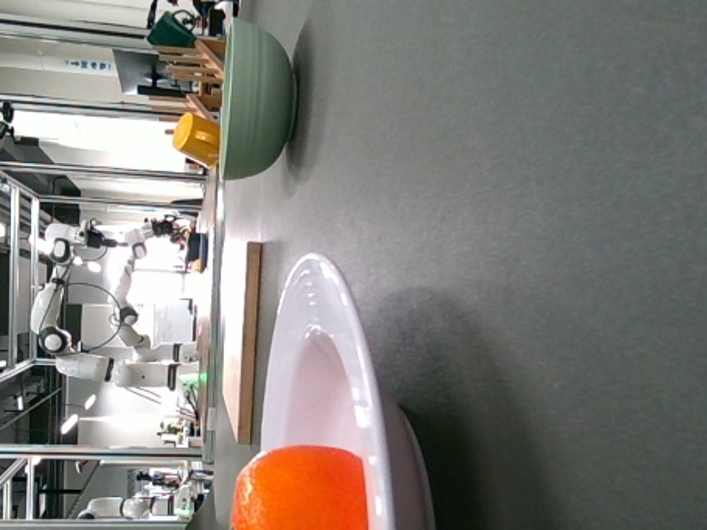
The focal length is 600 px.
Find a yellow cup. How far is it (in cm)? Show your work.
Position in the image: (196, 132)
Edges: (190, 157), (208, 119)
Apparent span = sqrt((208 - 190)^2 + (157 - 119)^2) = 42 px
Actual span ≈ 6.7 cm
Distance = focal length * actual span / apparent span = 600 * 6.7 / 42 = 95.7 cm
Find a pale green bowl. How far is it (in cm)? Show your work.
Position in the image: (258, 78)
Edges: (256, 172), (261, 28)
Apparent span = sqrt((261 - 256)^2 + (172 - 28)^2) = 144 px
Actual span ≈ 11.2 cm
Distance = focal length * actual span / apparent span = 600 * 11.2 / 144 = 46.7 cm
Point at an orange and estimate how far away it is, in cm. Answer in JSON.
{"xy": [300, 512], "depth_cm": 20.1}
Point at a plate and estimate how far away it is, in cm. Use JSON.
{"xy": [325, 400], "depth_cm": 28.1}
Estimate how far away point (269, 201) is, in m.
0.63
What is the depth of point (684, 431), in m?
0.10
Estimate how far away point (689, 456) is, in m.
0.10
